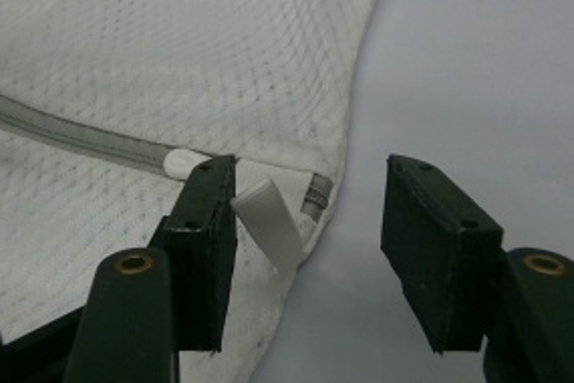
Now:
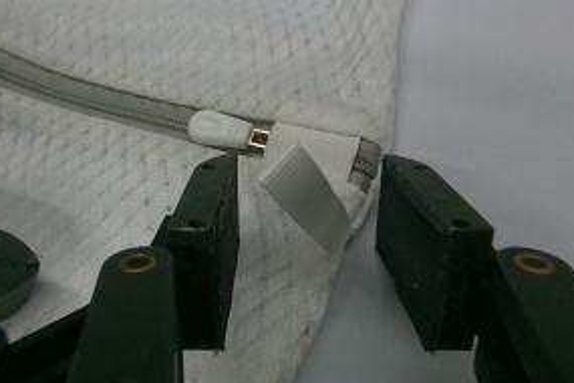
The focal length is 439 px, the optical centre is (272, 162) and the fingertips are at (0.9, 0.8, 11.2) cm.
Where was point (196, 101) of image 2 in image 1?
[172, 141]
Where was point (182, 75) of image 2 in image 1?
[160, 117]
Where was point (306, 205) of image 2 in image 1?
[267, 229]
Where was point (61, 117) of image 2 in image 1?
[51, 155]
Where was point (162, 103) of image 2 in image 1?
[142, 142]
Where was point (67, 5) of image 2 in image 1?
[60, 54]
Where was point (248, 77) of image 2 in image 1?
[219, 119]
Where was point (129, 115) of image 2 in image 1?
[112, 153]
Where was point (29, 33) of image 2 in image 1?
[25, 79]
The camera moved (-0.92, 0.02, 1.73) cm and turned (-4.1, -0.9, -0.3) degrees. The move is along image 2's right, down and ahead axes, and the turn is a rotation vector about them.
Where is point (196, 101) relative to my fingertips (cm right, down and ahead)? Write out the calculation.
Same point in image 1: (172, 141)
Lens distortion: small
Corrected for the turn = (172, 141) rotated by (4.1, 0.9, 0.3) degrees = (179, 109)
Parallax in x = 179 − 196 = -17 px
Pixels from centre = 179 − 272 = -93 px
Depth = (focal length × move right − pixels from centre × move ahead) / parallax = (439 × (-0.92) − (-93) × 1.73) / (-17) = (-403.88 − (-160.89)) / (-17) = -242.99 / (-17) = 14.3 cm
Right of the camera = (x − centre x) × depth / focal length = (196 − 272) × 14.3 / 439 = -2.5 cm
Down from the camera = (y − centre y) × depth / focal length = (101 − 162) × 14.3 / 439 = -2.0 cm
From the fingertips = (right, down, depth) − fingertips = (-2.5, -2.0, 14.3) − (0.9, 0.8, 11.2) = (-3.4, -2.8, 3.1) cm
Between the fingers? no
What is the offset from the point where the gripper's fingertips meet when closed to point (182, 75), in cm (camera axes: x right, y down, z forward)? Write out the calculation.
Same point in image 1: (160, 117)
Lens distortion: small
Corrected for the turn = (160, 117) rotated by (4.1, 0.9, 0.3) degrees = (167, 85)
Parallax in x = 167 − 182 = -15 px
Pixels from centre = 167 − 272 = -105 px
Depth = (focal length × move right − pixels from centre × move ahead) / parallax = (439 × (-0.92) − (-105) × 1.73) / (-15) = (-403.88 − (-181.65)) / (-15) = -222.23 / (-15) = 14.8 cm
Right of the camera = (x − centre x) × depth / focal length = (182 − 272) × 14.8 / 439 = -3.0 cm
Down from the camera = (y − centre y) × depth / focal length = (75 − 162) × 14.8 / 439 = -2.9 cm
From the fingertips = (right, down, depth) − fingertips = (-3.0, -2.9, 14.8) − (0.9, 0.8, 11.2) = (-3.9, -3.7, 3.6) cm
Between the fingers? no
